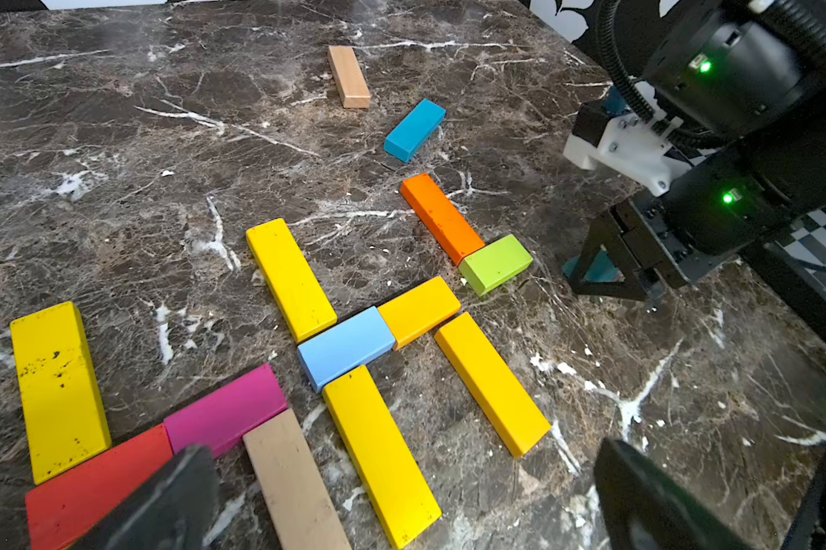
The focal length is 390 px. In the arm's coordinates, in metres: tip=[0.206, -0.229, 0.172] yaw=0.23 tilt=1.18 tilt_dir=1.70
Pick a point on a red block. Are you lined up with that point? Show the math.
Red block: at (90, 488)
Where the gripper would land if it went straight down: (335, 527)
Offset right in the picture ≈ -0.120 m
Offset up in the picture ≈ 0.013 m
Picture right, in the arm's axes = (cos(yaw), sin(yaw)) = (cos(0.23), sin(0.23)) = (0.974, 0.228)
Picture up, in the arm's axes = (-sin(yaw), cos(yaw)) = (-0.228, 0.974)
Move = offset right × picture right + offset up × picture up = -0.120 × (0.974, 0.228) + 0.013 × (-0.228, 0.974) = (-0.120, -0.015) m
New position = tip + move = (0.206, -0.229) + (-0.120, -0.015) = (0.086, -0.244) m
Distance to move = √((-0.120)² + (-0.015)²) = 0.121 m
Lined up (within 0.02 m)? 0.121 ≥ 0.02, so no
